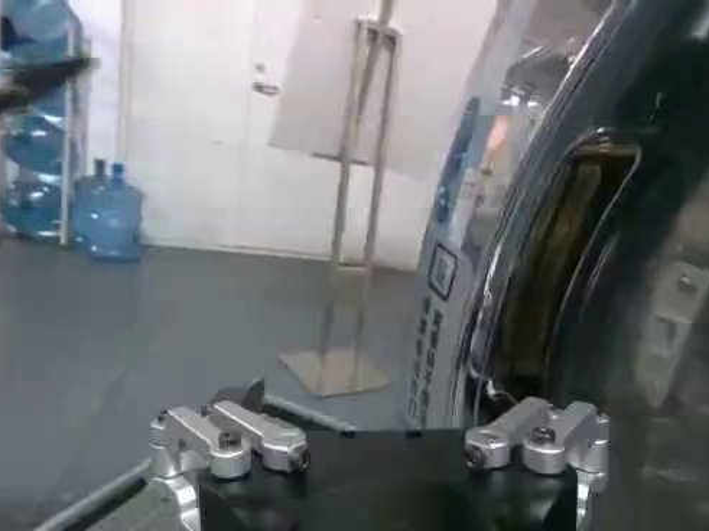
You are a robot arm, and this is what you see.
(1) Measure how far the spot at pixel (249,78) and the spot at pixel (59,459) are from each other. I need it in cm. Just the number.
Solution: 258.6
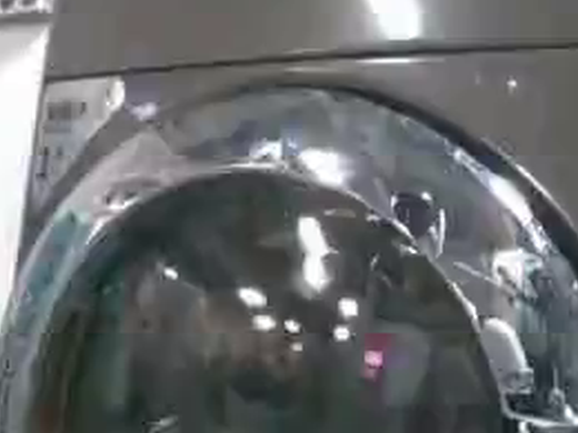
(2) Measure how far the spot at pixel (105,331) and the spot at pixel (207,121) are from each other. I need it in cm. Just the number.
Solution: 20.3
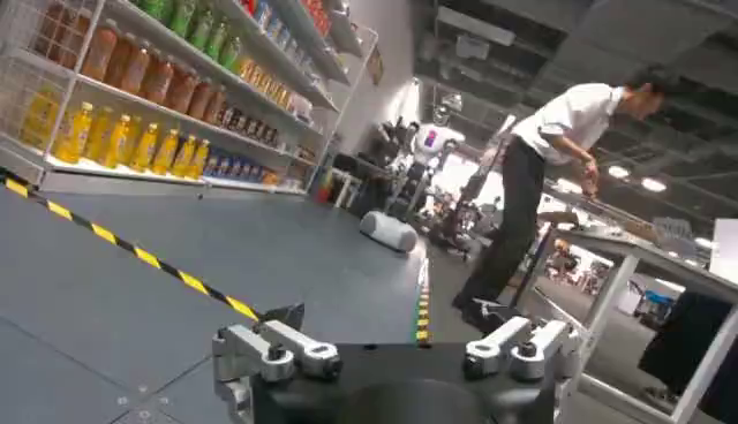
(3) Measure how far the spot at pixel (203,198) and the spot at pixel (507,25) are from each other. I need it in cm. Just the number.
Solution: 485.2
